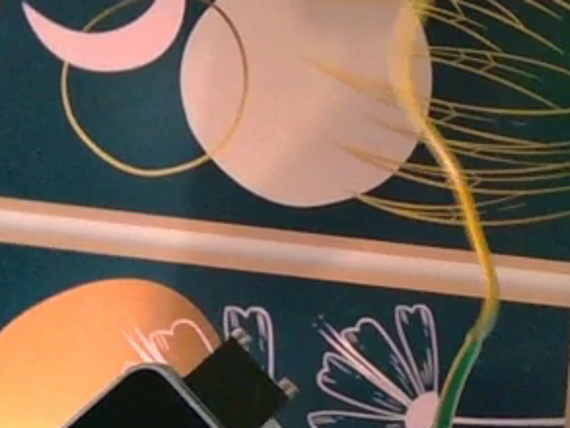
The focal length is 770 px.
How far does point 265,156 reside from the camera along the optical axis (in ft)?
2.535

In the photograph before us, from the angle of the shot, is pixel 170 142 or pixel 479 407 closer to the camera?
pixel 479 407

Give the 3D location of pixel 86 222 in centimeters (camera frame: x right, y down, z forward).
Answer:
(-18.9, 0.8, 79.4)

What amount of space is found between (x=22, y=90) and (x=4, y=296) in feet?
0.670

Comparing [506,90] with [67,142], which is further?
[67,142]

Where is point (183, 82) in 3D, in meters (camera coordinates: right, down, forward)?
(-0.098, -0.132, 0.793)

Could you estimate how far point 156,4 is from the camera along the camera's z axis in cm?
80.5

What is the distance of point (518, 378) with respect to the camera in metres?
0.710

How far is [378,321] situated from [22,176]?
37.9 centimetres

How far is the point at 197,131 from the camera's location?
786 millimetres

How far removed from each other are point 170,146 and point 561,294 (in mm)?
410

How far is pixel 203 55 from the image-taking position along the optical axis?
2.601 feet

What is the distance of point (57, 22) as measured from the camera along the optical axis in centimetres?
82.0

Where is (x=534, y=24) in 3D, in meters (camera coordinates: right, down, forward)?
(0.249, -0.191, 0.740)

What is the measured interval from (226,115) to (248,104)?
24 mm

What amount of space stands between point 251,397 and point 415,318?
21.99 inches

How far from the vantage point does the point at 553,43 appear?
0.735 m

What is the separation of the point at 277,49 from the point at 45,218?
28.1 centimetres

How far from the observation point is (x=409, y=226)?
742 millimetres

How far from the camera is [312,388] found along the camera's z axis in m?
0.743

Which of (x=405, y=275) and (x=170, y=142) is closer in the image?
(x=405, y=275)
